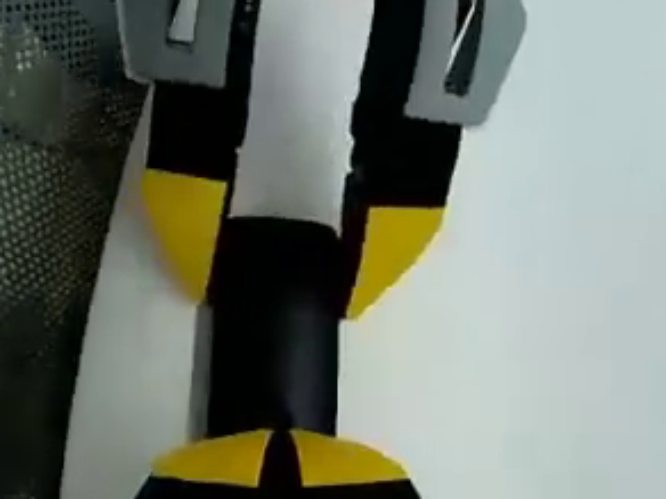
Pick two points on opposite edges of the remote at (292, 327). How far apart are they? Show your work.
Actual size: about 3.8 cm
Endpoints: (210, 326), (338, 328)
Size in pixels = sqrt((338 - 210)^2 + (328 - 326)^2) = 128 px
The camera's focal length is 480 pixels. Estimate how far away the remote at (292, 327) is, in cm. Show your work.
Distance from the camera = focal length * actual size / size in pixels = 480 * 3.8 / 128 = 14.2 cm
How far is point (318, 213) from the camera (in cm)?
16.7
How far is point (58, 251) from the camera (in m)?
0.17
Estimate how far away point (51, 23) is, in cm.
15.9
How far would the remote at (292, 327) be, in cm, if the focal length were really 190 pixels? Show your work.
Distance from the camera = focal length * actual size / size in pixels = 190 * 3.8 / 128 = 5.6 cm
